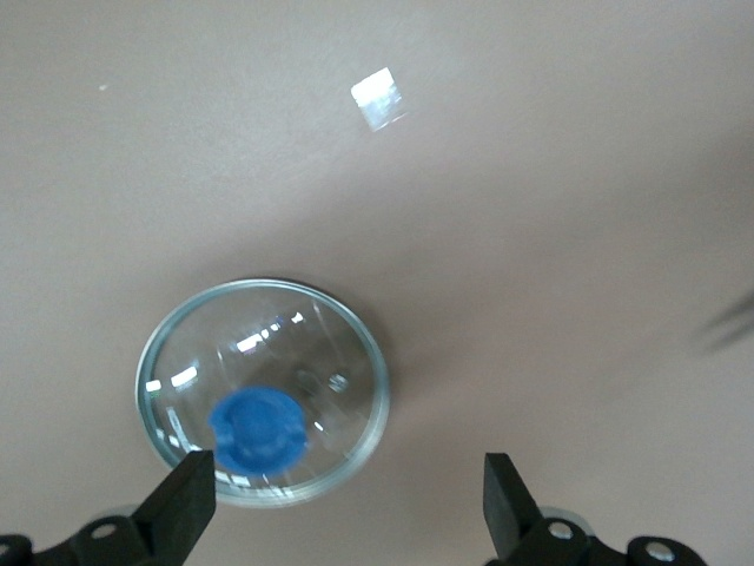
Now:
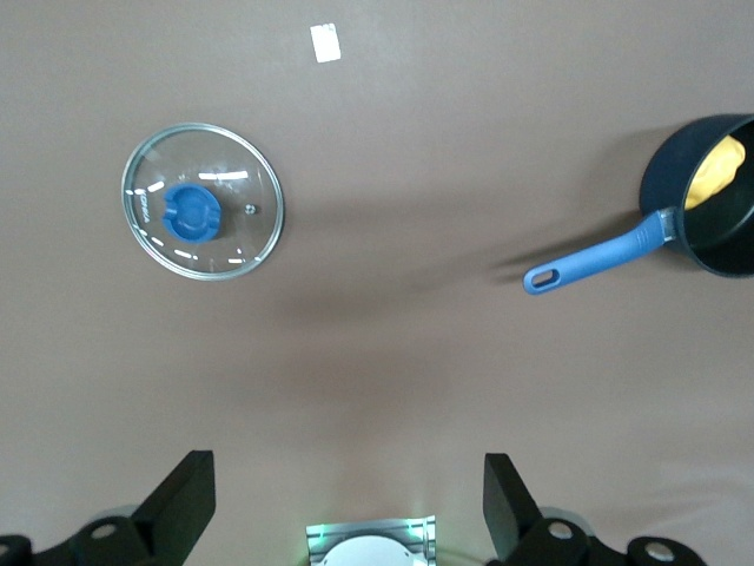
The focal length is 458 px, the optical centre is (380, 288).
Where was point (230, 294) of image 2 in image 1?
[336, 502]
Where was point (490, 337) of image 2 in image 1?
[719, 431]
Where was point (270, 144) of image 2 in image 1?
[336, 275]
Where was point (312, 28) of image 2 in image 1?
[355, 88]
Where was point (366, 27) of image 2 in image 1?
[433, 57]
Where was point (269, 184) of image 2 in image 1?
[352, 334]
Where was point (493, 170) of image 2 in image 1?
[668, 199]
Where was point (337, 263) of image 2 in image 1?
[478, 407]
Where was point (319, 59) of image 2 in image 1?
[374, 127]
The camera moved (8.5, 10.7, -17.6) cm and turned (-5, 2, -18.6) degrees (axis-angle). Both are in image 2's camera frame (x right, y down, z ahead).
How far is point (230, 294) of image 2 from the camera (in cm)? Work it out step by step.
Same point in image 1: (336, 502)
Lens distortion: small
With the camera's turn undone = (336, 502) rotated by (5, -2, 18.6) degrees = (264, 430)
Parallax in y = 430 − 294 = 136 px
Pixels from centre = 430 − 288 = 142 px
Depth = (focal length × move down − pixels from centre × move ahead) / parallax = (458 × 10.7 − 142 × (-17.6)) / 136 = (4900.6 − (-2499.2)) / 136 = 7399.8 / 136 = 54.4 cm
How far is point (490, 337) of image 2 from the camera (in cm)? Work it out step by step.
Same point in image 1: (719, 431)
Lens distortion: small
With the camera's turn undone = (719, 431) rotated by (5, -2, 18.6) degrees = (632, 478)
Parallax in x = 632 − 490 = 142 px
Pixels from centre = 632 − 380 = 252 px
Depth = (focal length × move right − pixels from centre × move ahead) / parallax = (458 × 8.5 − 252 × (-17.6)) / 142 = (3893 − (-4435.2)) / 142 = 8328.2 / 142 = 58.6 cm
